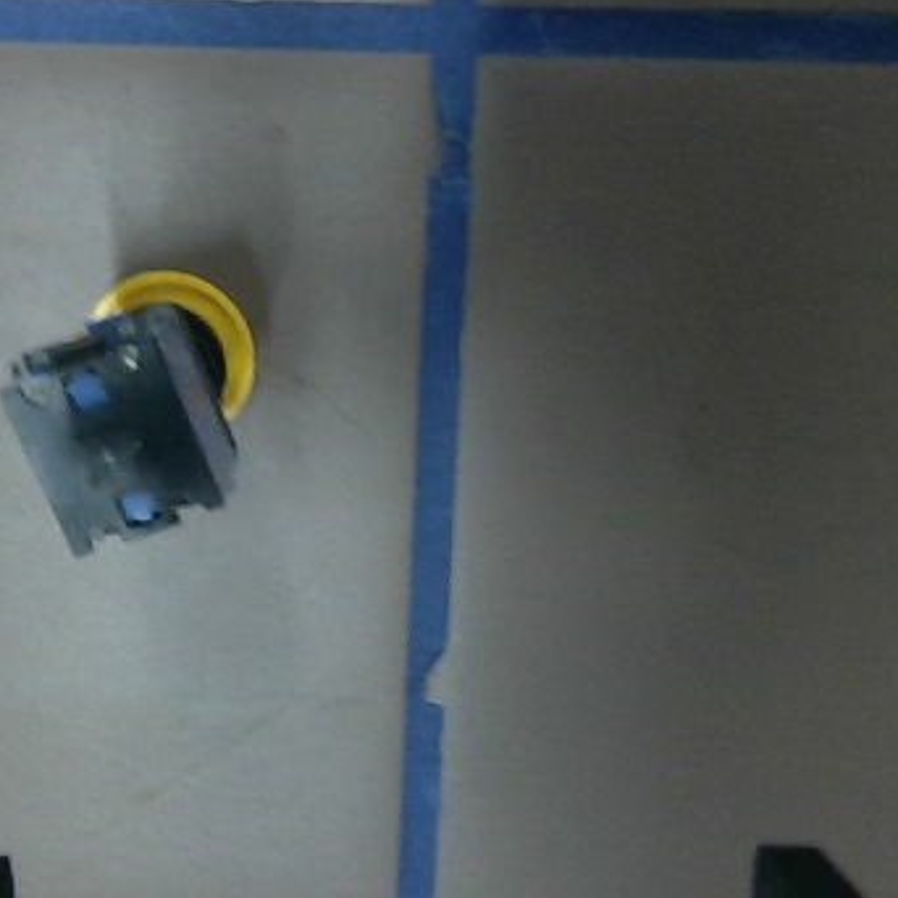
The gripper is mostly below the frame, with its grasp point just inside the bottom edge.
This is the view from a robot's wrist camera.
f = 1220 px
(1) The gripper tips — how far from the yellow button at (143, 421) (inches)?
Solution: Approximately 3.5 inches
